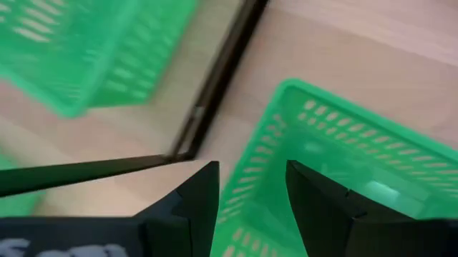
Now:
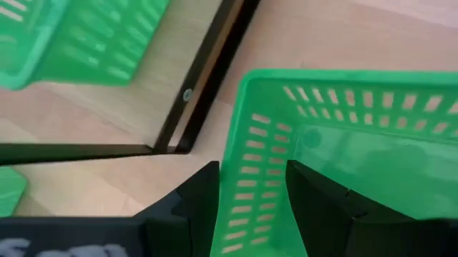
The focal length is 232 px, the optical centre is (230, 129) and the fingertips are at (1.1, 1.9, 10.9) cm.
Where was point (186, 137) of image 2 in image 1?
[193, 145]
